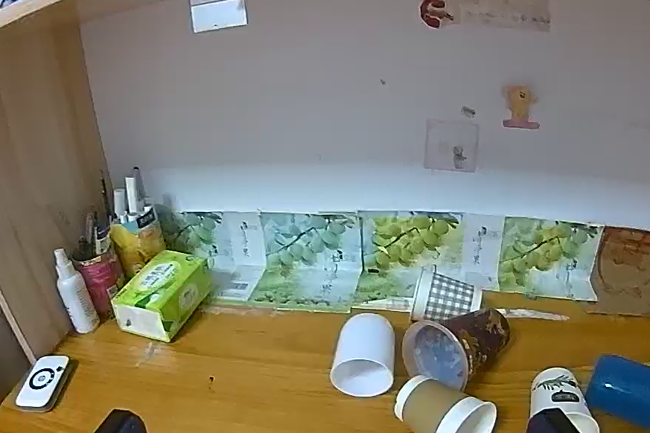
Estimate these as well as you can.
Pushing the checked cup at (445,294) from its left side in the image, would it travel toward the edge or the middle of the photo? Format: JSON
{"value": "the edge"}
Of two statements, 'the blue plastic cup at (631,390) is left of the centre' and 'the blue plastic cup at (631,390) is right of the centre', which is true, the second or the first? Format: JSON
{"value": "the second"}
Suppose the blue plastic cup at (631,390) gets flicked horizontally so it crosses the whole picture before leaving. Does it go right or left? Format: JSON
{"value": "left"}
